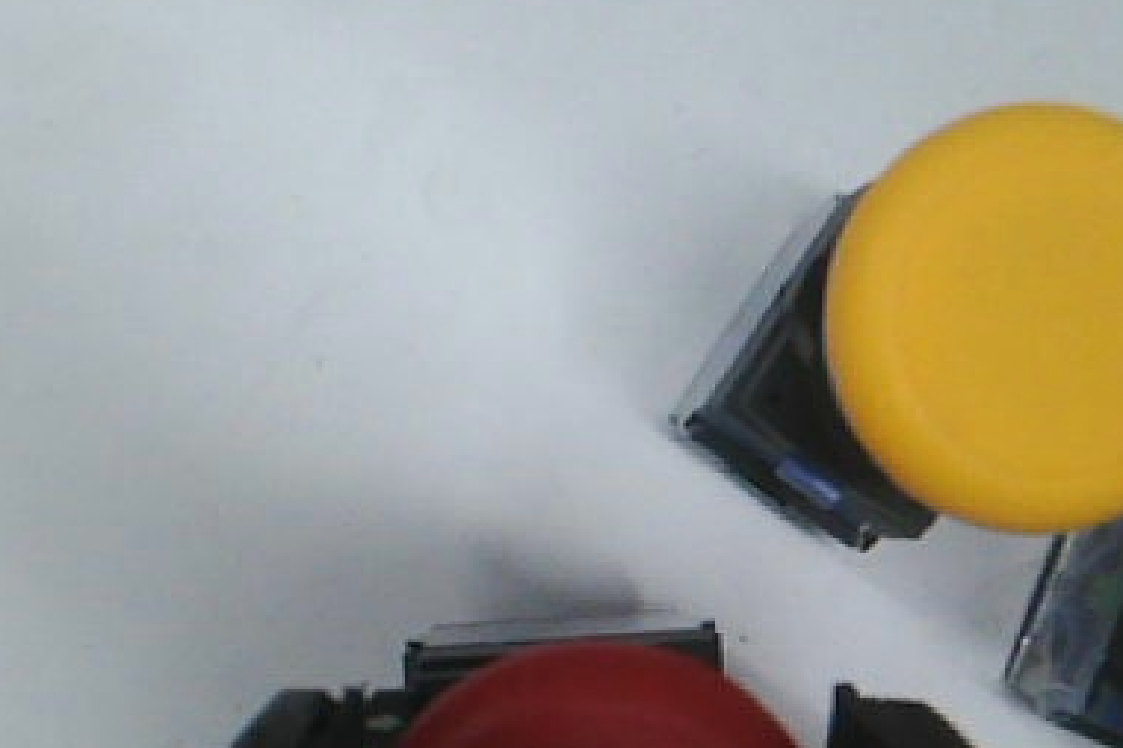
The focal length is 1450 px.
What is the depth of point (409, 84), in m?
0.197
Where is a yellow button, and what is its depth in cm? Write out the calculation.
Location: (1032, 282)
Opposite edges: (1034, 104), (1034, 530)
Span in pixels = 530 − 104 = 426 px
Real span ≈ 3.8 cm
Depth = focal length × real span ÷ span in pixels = 1450 × 3.8 ÷ 426 = 12.9 cm
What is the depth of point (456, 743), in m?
0.111
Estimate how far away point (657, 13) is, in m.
0.201
